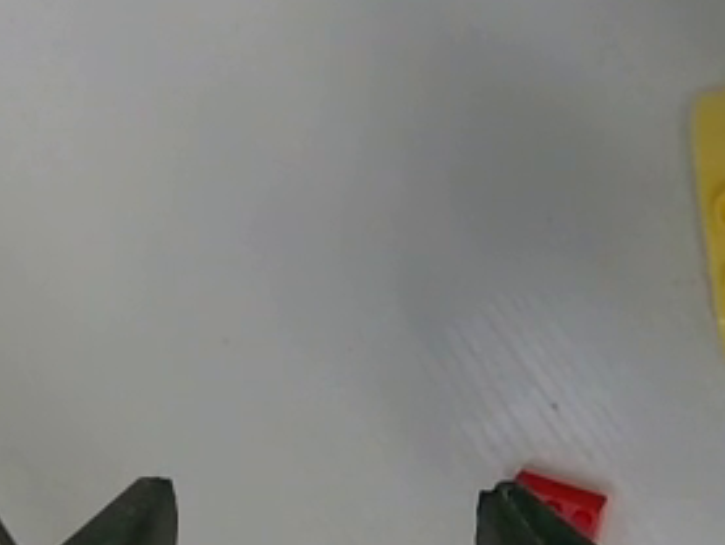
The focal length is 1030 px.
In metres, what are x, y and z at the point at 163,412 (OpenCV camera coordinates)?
(-0.062, 0.043, 0.316)

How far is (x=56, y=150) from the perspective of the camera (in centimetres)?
31.2

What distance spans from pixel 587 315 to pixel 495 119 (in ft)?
0.174

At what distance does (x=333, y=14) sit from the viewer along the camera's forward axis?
0.876ft

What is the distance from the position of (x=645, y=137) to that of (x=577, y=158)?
1.6 cm

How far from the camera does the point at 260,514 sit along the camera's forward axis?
308mm

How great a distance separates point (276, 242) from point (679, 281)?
0.108 m

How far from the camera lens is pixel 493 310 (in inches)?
10.44

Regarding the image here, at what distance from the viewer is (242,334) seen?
0.298 m

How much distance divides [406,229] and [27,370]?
0.145 metres

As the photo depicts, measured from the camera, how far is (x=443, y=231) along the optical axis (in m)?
0.266

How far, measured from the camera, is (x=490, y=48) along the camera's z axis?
0.828 feet

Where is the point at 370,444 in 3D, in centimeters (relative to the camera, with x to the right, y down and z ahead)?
(0.2, 4.8, 28.8)

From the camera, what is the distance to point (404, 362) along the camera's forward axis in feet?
0.913

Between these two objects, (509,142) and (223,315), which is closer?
(509,142)

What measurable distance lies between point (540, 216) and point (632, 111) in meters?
0.033

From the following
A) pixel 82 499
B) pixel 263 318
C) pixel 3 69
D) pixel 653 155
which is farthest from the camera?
pixel 82 499

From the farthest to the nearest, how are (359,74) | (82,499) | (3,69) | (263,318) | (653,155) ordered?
(82,499) > (3,69) > (263,318) > (359,74) > (653,155)

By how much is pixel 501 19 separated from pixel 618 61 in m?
0.030

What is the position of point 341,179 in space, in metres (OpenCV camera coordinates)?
(-0.006, -0.024, 0.275)

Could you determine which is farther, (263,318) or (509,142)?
(263,318)

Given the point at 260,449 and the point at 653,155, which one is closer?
the point at 653,155

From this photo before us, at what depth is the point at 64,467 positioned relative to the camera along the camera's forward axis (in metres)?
0.337
